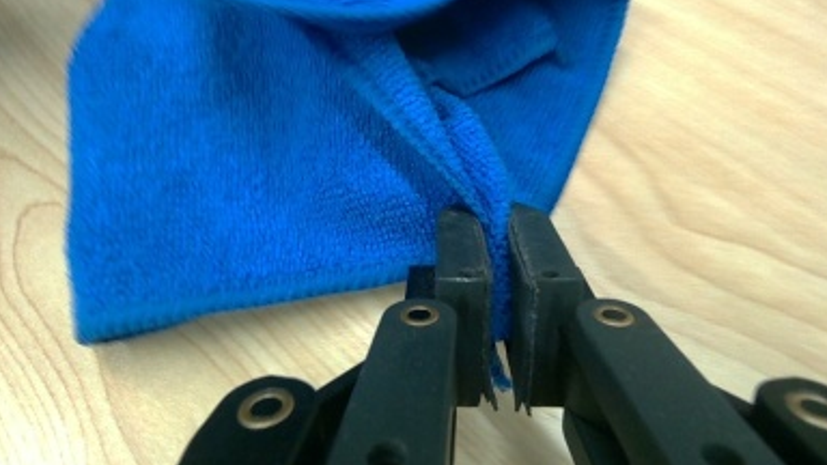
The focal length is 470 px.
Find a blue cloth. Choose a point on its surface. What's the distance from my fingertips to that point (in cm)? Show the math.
Where the fingertips would meet: at (484, 237), depth ≈ 11.2 cm
Blue cloth: at (319, 95), depth ≈ 12.0 cm
Forward = object depth - fingertip depth = 12.0 - 11.2 = 0.8 cm
Right of the fingertips ≈ -4.1 cm
Down from the fingertips ≈ -3.6 cm
Straight-line distance = √(forward² + right² + down²) = √(0.8² + (-4.1)² + (-3.6)²) = 5.5 cm
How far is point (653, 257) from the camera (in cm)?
12.0
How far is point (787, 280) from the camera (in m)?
0.114
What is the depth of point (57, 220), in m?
0.139
